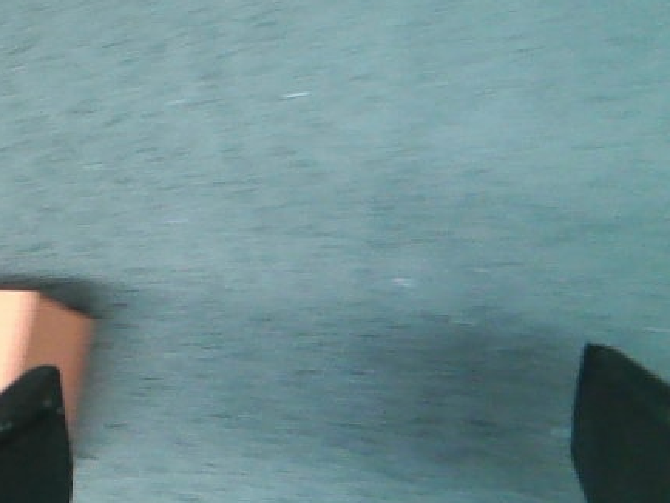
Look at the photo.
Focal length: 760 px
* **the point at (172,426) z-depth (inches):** 11.5
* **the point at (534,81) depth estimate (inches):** 13.0
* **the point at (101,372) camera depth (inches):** 11.7
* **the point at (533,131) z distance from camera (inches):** 12.8
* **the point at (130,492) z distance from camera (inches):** 11.2
